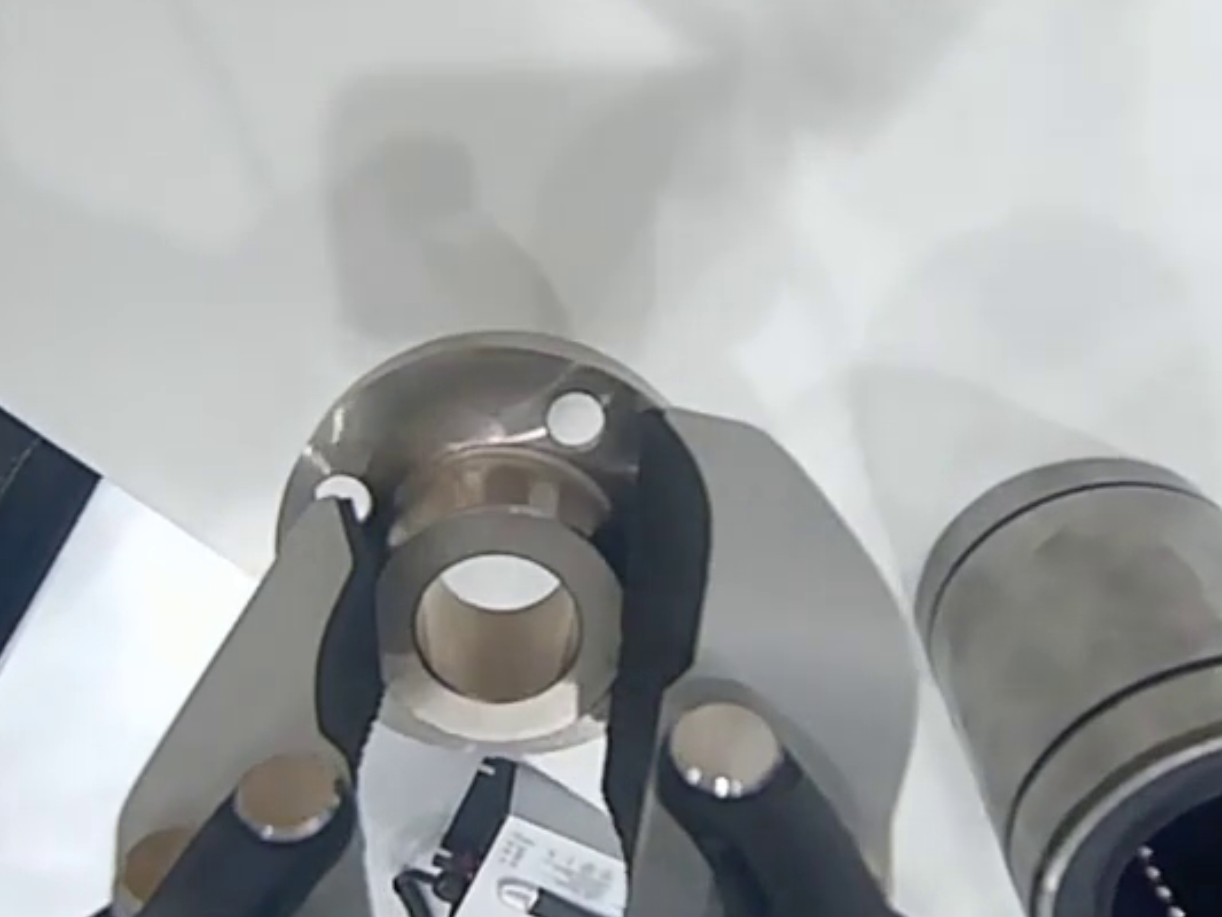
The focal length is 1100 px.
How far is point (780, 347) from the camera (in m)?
0.172
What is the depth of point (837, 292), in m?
0.167
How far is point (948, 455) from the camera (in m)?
0.176
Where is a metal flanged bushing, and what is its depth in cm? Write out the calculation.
Pixel: (491, 455)
Endpoints: (429, 740), (484, 335)
Size in pixels = √((484 − 429)² + (740 − 335)²) = 409 px
Real size ≈ 5.0 cm
Distance = focal length × real size / size in pixels = 1100 × 5.0 / 409 = 13.4 cm
